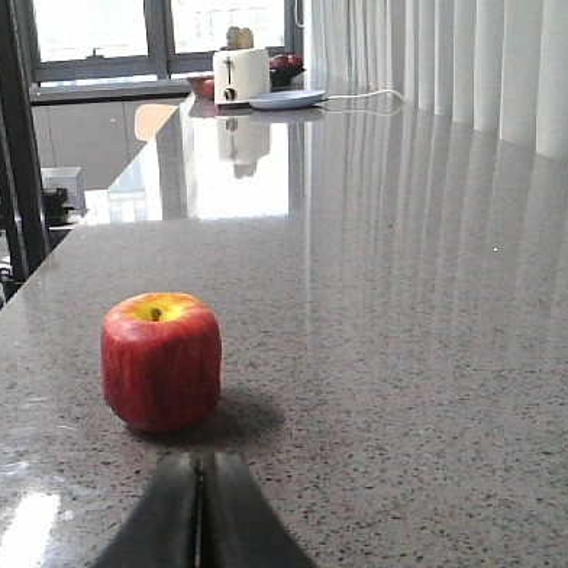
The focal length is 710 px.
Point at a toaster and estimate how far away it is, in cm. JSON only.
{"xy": [239, 73], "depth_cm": 214.5}
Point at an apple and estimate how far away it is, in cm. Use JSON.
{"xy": [163, 364], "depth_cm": 34.2}
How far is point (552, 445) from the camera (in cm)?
33.9
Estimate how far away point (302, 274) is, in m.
0.618
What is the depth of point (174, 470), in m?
0.108
